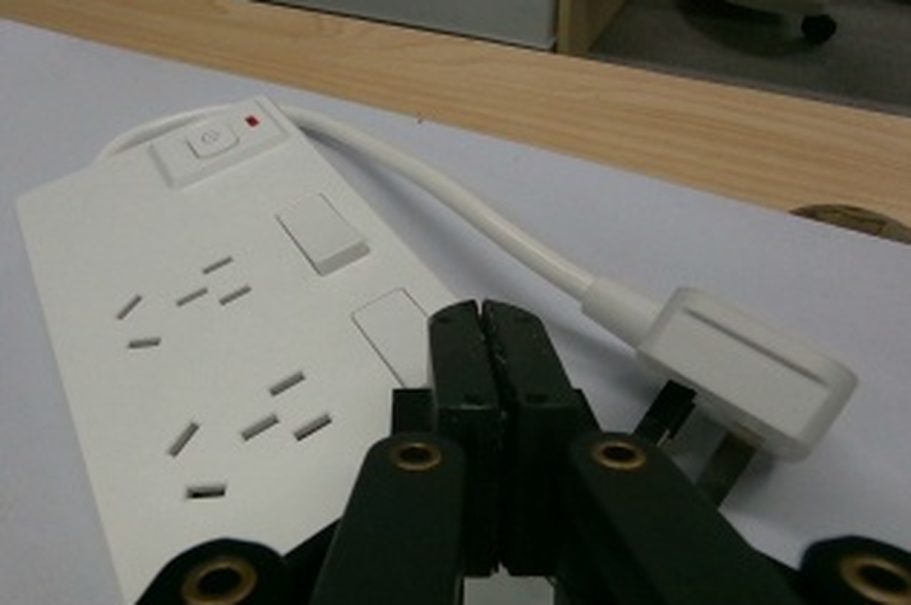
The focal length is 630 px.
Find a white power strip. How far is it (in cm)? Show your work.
Location: (206, 344)
Endpoints: (66, 385), (433, 274)
Apparent size = √((433 − 66)² + (385 − 274)²) = 383 px
Physical size ≈ 8.6 cm
Distance = focal length × physical size / apparent size = 630 × 8.6 / 383 = 14.1 cm
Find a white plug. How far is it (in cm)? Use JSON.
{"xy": [745, 364], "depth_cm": 11.2}
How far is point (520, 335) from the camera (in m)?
0.096
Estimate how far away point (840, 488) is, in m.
0.130
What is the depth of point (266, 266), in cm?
15.5
